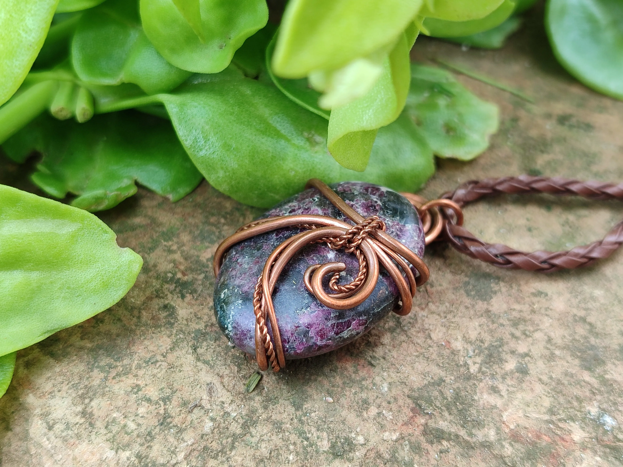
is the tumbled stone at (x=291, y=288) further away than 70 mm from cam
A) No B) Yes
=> B)
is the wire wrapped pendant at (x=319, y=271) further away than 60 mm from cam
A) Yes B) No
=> A)
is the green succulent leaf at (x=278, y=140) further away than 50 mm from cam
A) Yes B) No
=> A)
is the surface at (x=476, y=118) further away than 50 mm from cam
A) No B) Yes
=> B)
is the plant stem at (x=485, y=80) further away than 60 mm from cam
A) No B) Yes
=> B)
